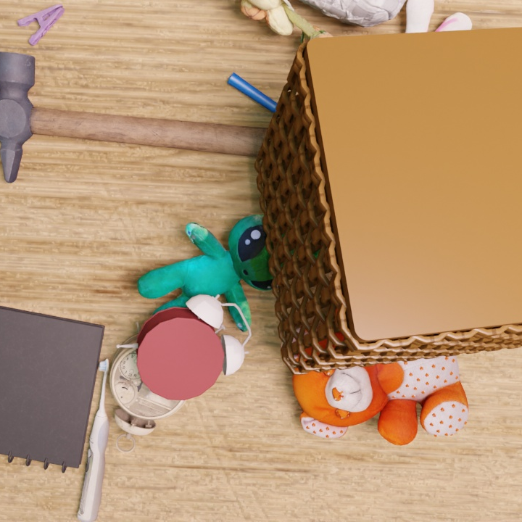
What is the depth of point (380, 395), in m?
0.63
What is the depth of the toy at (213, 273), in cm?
68.2
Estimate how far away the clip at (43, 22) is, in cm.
68.0
